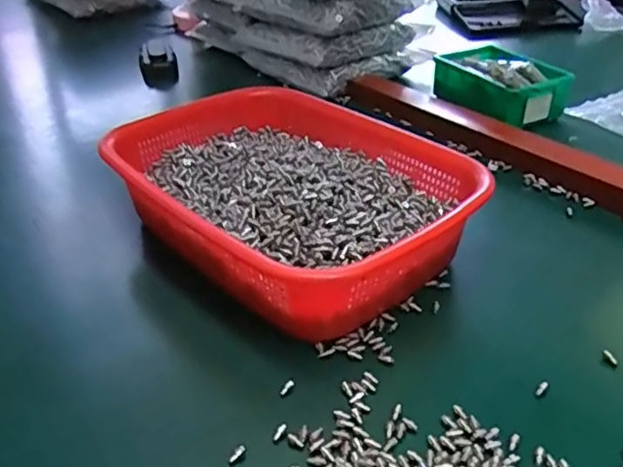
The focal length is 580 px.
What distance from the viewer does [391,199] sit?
17.74 inches

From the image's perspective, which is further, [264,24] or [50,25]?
[50,25]

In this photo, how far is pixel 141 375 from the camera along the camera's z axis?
2.436ft

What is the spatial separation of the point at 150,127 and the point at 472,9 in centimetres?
80.6

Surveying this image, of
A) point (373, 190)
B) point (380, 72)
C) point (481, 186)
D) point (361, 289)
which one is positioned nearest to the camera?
point (361, 289)

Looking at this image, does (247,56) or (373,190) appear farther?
(247,56)

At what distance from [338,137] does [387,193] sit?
6.38 inches

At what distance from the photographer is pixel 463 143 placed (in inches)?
24.65

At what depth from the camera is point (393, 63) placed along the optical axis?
801 millimetres

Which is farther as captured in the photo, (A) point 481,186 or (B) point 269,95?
(B) point 269,95

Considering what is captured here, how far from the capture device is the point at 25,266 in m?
1.023

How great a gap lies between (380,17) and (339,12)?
0.079 metres

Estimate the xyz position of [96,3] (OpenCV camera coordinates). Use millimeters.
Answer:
(-442, -471, 1190)

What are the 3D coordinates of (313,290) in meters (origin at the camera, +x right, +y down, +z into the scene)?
(0.001, 0.033, 0.333)

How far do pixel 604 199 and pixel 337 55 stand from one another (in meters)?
0.363

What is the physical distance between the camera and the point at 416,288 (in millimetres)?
414

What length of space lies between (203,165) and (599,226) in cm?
34.6

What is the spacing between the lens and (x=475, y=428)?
0.319 meters

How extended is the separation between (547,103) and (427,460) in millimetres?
491

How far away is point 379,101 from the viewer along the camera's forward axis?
708 millimetres

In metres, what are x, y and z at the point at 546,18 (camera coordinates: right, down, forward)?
(0.414, -0.378, 1.020)

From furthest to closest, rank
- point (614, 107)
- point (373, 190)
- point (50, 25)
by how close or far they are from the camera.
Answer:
point (50, 25) > point (614, 107) > point (373, 190)

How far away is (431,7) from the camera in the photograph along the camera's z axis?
3.860 feet
